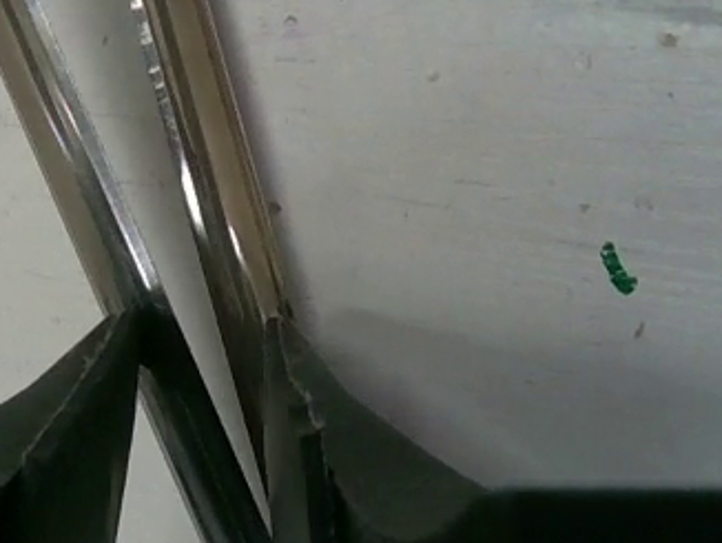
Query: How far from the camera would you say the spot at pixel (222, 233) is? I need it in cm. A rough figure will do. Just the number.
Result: 16
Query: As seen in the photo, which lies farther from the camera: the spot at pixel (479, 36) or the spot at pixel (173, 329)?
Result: spot at pixel (173, 329)
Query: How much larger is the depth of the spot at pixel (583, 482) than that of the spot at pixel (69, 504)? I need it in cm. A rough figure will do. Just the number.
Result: 6
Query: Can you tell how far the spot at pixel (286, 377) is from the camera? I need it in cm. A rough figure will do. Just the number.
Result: 12
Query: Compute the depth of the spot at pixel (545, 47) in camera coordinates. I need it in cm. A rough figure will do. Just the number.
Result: 14
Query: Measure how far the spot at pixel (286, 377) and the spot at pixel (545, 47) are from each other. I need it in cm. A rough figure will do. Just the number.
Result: 7
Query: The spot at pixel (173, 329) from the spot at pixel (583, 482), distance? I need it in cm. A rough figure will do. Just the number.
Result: 8
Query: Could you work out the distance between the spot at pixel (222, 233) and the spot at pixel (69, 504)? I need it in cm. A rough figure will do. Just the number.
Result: 8
